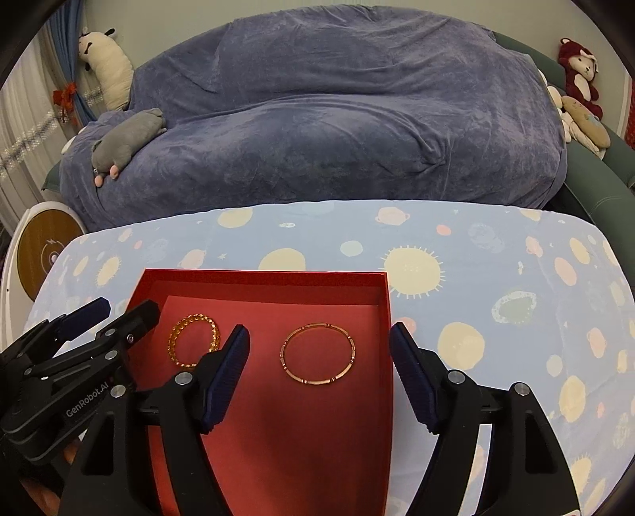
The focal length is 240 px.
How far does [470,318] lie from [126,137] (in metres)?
1.247

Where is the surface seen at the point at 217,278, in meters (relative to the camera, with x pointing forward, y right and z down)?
(0.208, -0.091, 0.010)

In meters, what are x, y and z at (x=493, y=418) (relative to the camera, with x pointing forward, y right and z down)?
(0.057, 0.061, 0.053)

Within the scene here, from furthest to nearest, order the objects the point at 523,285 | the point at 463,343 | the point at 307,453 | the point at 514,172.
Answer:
the point at 514,172 > the point at 523,285 > the point at 463,343 > the point at 307,453

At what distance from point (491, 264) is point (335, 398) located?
0.714 feet

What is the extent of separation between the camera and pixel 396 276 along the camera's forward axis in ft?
0.778

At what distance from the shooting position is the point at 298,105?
733mm

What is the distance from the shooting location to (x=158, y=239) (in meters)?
0.323

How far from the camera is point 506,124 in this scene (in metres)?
0.569

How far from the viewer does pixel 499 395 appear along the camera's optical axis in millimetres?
64

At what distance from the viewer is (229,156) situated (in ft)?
2.164

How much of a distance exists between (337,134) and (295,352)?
62.0 centimetres

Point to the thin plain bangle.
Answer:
(318,353)

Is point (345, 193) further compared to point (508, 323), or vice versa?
point (345, 193)

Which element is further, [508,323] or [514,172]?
[514,172]

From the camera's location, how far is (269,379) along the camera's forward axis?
18.6 cm

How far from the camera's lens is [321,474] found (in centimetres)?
13.3

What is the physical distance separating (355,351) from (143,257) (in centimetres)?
32.4
